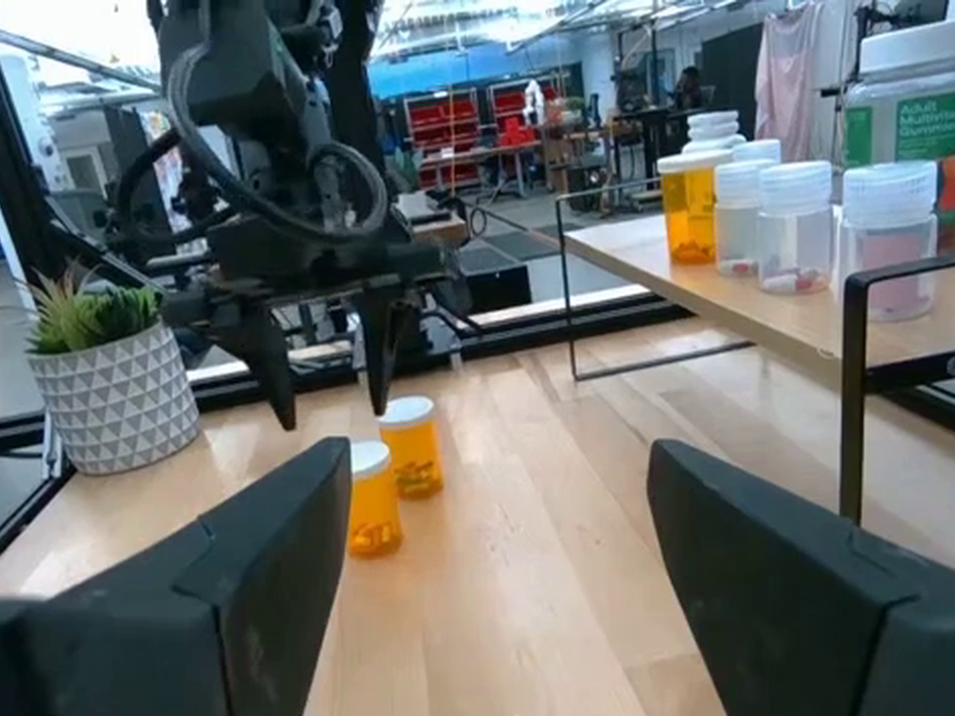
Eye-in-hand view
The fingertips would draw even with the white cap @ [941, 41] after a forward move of 271 mm.
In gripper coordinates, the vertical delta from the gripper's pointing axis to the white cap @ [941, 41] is 94 mm up.
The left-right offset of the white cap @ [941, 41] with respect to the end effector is 240 mm to the right.
